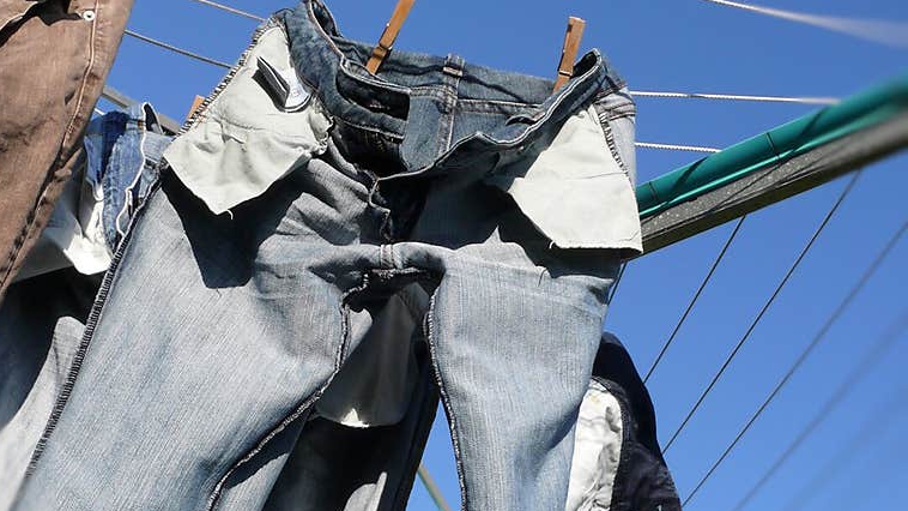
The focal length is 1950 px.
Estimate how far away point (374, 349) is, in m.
2.380
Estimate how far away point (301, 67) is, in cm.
235.7
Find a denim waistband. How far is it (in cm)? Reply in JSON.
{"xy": [431, 92], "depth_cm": 235.2}
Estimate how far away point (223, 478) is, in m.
2.207
